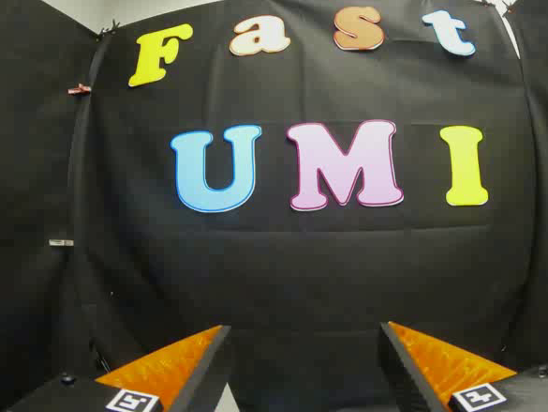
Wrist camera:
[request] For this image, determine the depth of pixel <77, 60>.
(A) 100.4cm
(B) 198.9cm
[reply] A
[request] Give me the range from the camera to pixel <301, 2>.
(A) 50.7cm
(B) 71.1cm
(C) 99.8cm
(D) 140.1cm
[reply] C
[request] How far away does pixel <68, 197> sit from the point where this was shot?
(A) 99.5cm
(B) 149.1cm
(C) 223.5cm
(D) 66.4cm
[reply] A
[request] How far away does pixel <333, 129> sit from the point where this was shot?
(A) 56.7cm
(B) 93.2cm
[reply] B
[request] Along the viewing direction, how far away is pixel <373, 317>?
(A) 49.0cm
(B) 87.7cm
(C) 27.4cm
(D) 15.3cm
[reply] B
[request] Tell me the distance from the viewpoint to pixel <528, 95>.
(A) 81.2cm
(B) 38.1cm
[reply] A
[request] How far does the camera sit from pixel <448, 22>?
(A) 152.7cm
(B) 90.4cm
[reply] B
